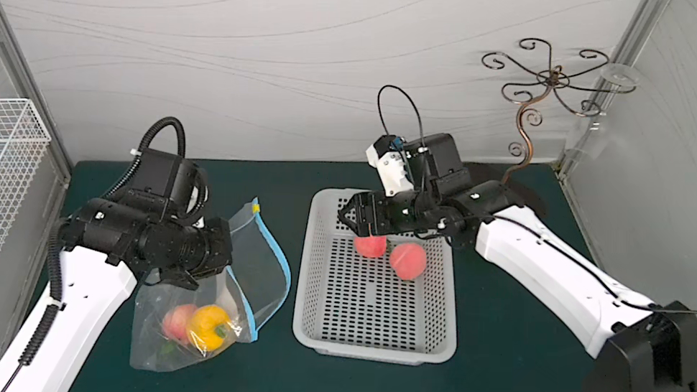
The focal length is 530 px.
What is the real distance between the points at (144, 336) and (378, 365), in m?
0.42
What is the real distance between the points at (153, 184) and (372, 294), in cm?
57.1
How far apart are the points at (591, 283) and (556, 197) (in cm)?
73.8
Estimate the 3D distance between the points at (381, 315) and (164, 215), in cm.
55.5
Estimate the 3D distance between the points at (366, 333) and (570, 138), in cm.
55.0
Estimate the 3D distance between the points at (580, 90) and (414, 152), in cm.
45.5
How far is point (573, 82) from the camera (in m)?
0.93
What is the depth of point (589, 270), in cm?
52.5
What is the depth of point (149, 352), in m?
0.92
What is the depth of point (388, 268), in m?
1.04
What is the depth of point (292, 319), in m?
0.87
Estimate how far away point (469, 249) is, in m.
0.62
